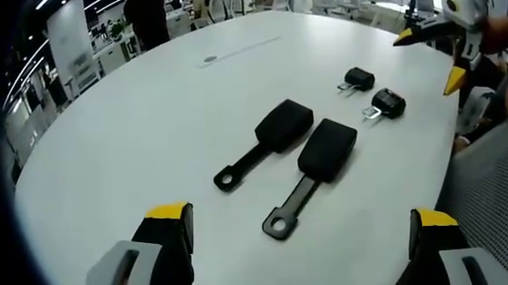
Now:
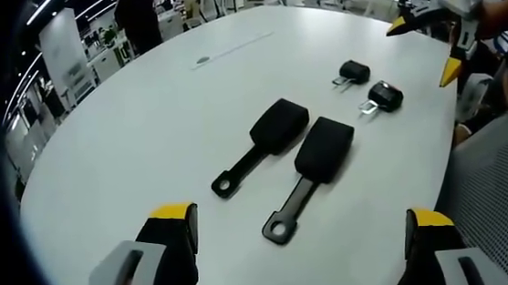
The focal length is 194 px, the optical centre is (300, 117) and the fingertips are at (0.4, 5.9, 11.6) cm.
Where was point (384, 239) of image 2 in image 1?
[385, 239]
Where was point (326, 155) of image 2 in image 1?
[329, 156]
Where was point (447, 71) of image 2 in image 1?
[451, 80]
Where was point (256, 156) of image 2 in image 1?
[260, 153]
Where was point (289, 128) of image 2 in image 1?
[294, 128]
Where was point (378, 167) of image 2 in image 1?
[379, 169]
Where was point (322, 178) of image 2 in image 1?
[324, 178]
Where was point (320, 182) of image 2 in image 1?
[322, 181]
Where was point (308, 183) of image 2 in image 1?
[310, 182]
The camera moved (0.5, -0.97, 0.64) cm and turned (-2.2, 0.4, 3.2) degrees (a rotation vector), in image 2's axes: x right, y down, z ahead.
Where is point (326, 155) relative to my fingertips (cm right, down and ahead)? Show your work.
Same point in image 1: (329, 156)
Lens distortion: small
Without the rotation = (329, 156) rotated by (2.2, -0.4, -3.2) degrees = (329, 147)
Shift in y = 147 - 155 = -8 px, too small to triangulate
Depth by eye ~ 20.8 cm
Right of the camera ~ 2.9 cm
Down from the camera ~ 4.2 cm
Offset = (right, down, depth) - fingertips = (2.9, 4.2, 20.8) - (0.4, 5.9, 11.6) = (2.5, -1.7, 9.2) cm
Between the fingers? no
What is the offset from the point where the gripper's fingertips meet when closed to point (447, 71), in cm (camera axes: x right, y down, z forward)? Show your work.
Same point in image 1: (451, 80)
Lens distortion: too large to triangulate
Depth by eye ~ 21.4 cm
Right of the camera ~ 21.0 cm
Down from the camera ~ -6.6 cm
Offset = (right, down, depth) - fingertips = (21.0, -6.6, 21.4) - (0.4, 5.9, 11.6) = (20.6, -12.5, 9.8) cm
Between the fingers? no
